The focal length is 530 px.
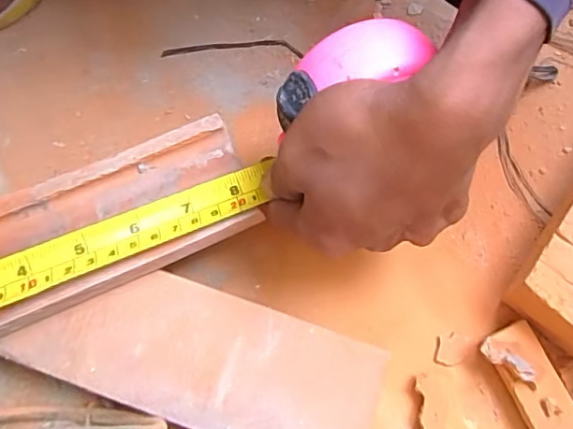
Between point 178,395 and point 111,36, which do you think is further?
point 111,36

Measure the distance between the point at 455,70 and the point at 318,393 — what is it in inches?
6.85

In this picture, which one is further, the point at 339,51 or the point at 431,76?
the point at 339,51

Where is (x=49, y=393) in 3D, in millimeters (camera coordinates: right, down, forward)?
(-120, 90, 331)

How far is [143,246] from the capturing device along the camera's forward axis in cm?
28.1

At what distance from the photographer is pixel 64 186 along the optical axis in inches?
11.72

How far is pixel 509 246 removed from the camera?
316 mm

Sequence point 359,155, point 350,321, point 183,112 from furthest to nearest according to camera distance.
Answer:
point 183,112, point 350,321, point 359,155

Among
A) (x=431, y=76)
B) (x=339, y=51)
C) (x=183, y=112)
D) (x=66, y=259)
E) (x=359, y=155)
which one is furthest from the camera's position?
(x=183, y=112)

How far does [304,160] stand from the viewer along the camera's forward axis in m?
0.209

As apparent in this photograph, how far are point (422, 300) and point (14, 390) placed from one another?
0.225 m

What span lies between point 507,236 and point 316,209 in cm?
16.1

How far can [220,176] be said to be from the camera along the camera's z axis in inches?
11.44

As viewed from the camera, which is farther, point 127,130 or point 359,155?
point 127,130

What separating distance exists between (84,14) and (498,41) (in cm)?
32.3

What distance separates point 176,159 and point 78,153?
105mm

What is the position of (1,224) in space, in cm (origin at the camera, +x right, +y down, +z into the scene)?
(-13.8, 0.1, 30.2)

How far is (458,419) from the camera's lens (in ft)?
0.978

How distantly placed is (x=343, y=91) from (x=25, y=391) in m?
0.249

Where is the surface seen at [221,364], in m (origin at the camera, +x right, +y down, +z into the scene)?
(-0.028, 0.070, 0.284)

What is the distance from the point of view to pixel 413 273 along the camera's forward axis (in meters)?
0.322

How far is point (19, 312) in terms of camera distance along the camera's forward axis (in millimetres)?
281

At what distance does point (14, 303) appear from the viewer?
0.916 feet
